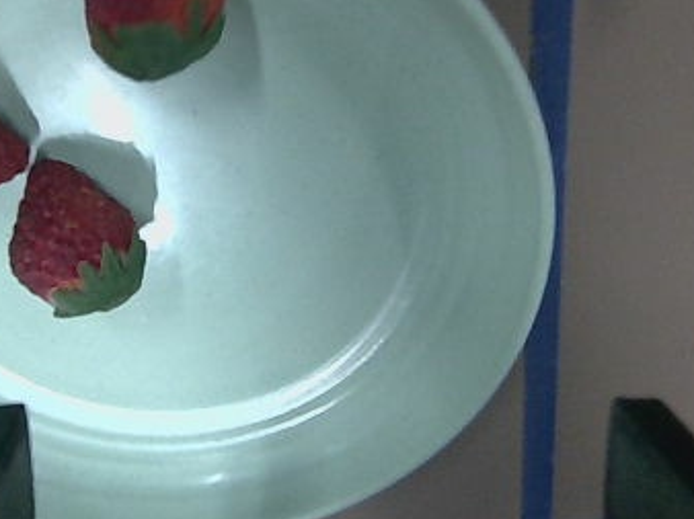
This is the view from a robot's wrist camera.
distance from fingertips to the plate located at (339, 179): 8.9 centimetres
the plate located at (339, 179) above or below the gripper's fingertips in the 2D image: above
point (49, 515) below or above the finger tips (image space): below
